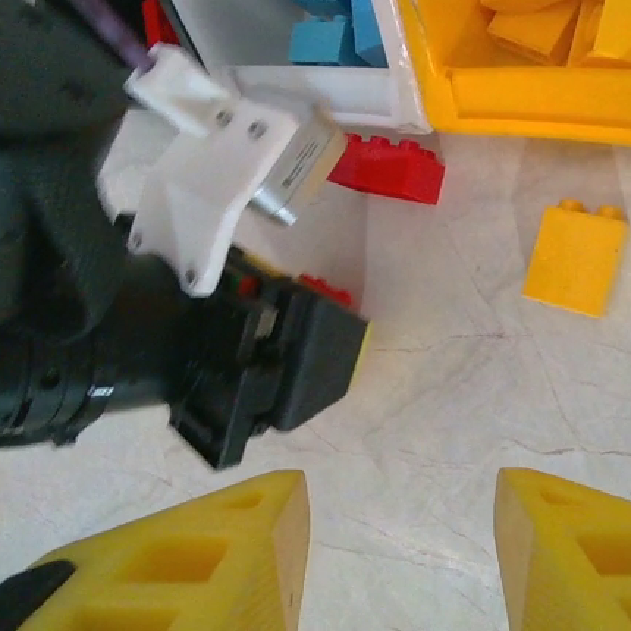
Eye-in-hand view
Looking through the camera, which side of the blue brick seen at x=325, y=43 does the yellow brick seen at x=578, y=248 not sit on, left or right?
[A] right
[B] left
B
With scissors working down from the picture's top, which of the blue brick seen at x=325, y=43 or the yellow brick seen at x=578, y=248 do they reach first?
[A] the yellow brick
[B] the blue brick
B
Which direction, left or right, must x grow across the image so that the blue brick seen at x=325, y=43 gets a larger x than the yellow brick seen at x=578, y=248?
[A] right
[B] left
B
